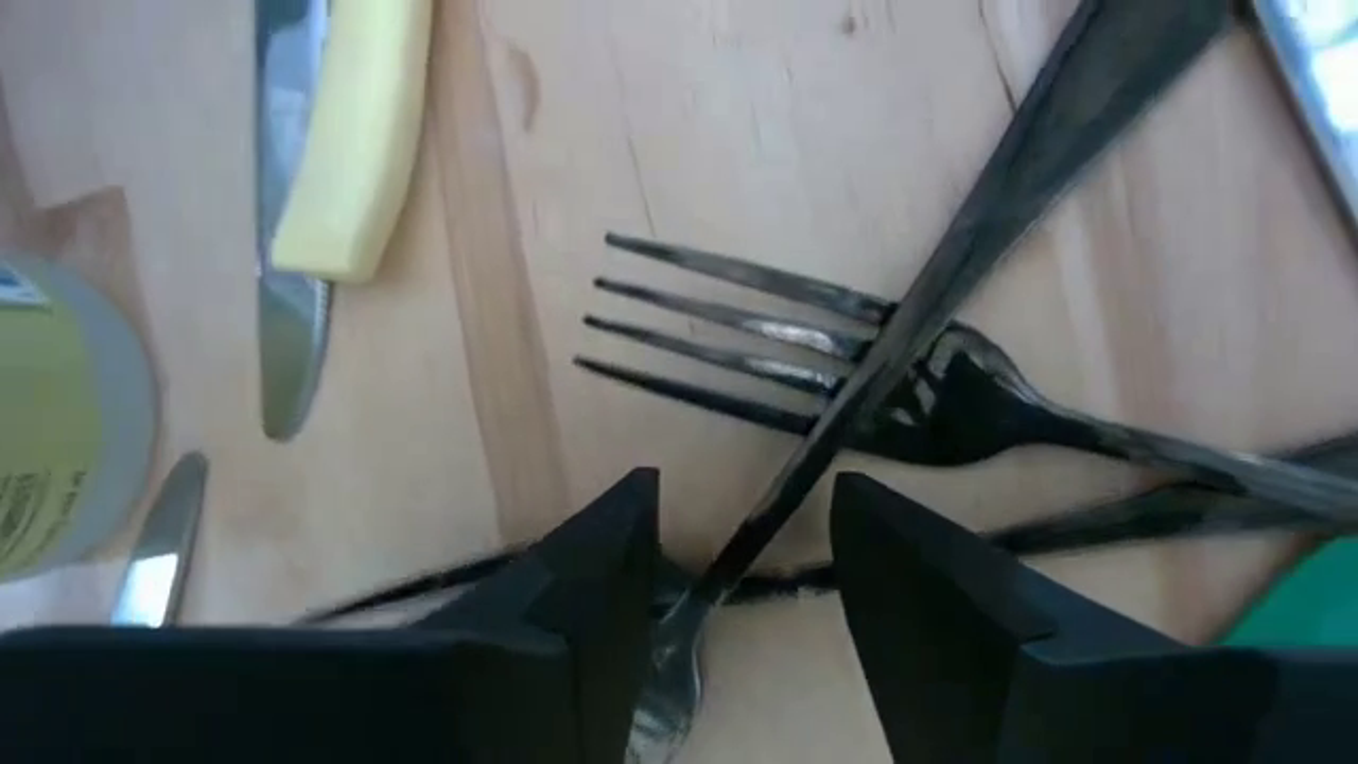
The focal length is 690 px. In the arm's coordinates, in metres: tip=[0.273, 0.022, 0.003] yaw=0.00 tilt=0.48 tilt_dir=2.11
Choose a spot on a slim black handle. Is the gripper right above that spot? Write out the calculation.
Slim black handle: pixel (934, 287)
Going straight down, the gripper lands at: (756, 503)
Error right in the image ≈ 0.029 m
Error up in the image ≈ 0.036 m
Image right, in the arm's axes = (cos(yaw), sin(yaw)) = (cos(0.00), sin(0.00)) = (1.000, 0.000)
Image up, in the arm's axes = (-sin(yaw), cos(yaw)) = (0.000, 1.000)
Move = error right * image right + error up * image up = 0.029 * (1.000, 0.000) + 0.036 * (0.000, 1.000) = (0.029, 0.036) m
New position = tip + move = (0.273, 0.022) + (0.029, 0.036) = (0.302, 0.058) m
Distance to move = sqrt(0.029^2 + 0.036^2) = 0.046 m
Lined up (within 0.02 m)? 0.046 >= 0.02, so no
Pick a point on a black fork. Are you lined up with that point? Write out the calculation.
Black fork: pixel (962, 410)
Going straight down, the gripper lands at: (756, 503)
Error right in the image ≈ 0.033 m
Error up in the image ≈ 0.016 m
Image right, in the arm's axes = (cos(yaw), sin(yaw)) = (cos(0.00), sin(0.00)) = (1.000, 0.000)
Image up, in the arm's axes = (-sin(yaw), cos(yaw)) = (0.000, 1.000)
Move = error right * image right + error up * image up = 0.033 * (1.000, 0.000) + 0.016 * (0.000, 1.000) = (0.033, 0.016) m
New position = tip + move = (0.273, 0.022) + (0.033, 0.016) = (0.306, 0.038) m
Distance to move = sqrt(0.033^2 + 0.016^2) = 0.037 m
Lined up (within 0.02 m)? 0.037 >= 0.02, so no
